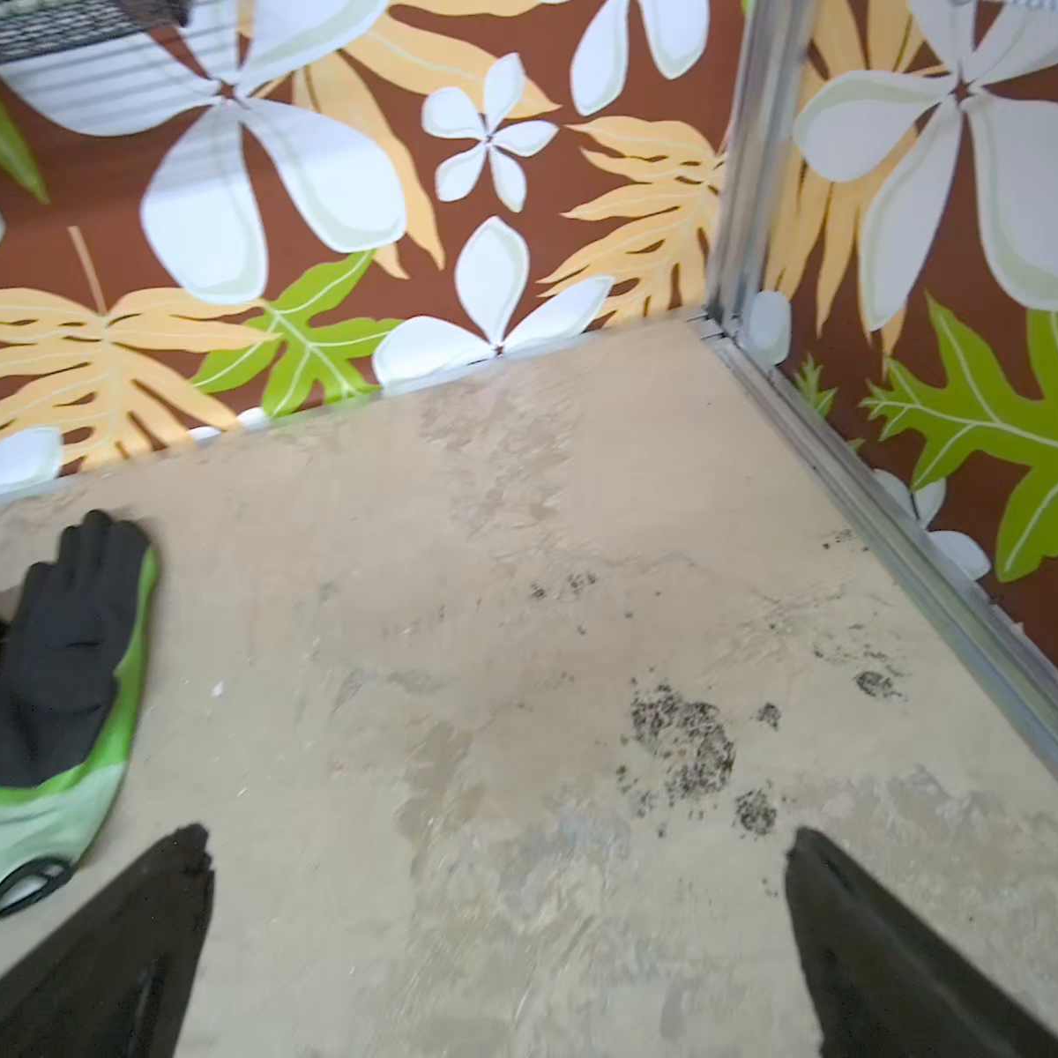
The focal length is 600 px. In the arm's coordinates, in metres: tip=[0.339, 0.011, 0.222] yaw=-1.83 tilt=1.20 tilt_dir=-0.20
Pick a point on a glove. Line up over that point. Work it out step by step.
Glove: at (75, 658)
Going straight down, the gripper lands at: (555, 1010)
Offset right in the image ≈ -0.282 m
Offset up in the image ≈ 0.160 m
Image right, in the arm's axes = (cos(yaw), sin(yaw)) = (cos(-1.83), sin(-1.83)) = (-0.256, -0.967)
Image up, in the arm's axes = (-sin(yaw), cos(yaw)) = (0.967, -0.256)
Move = offset right × image right + offset up × image up = -0.282 × (-0.256, -0.967) + 0.160 × (0.967, -0.256) = (0.227, 0.232) m
Target = tip + move = (0.339, 0.011) + (0.227, 0.232) = (0.566, 0.243) m
Length of the move = √(0.227² + 0.232²) = 0.325 m
Lined up to begin with (within 0.02 m)? 0.325 ≥ 0.02, so no
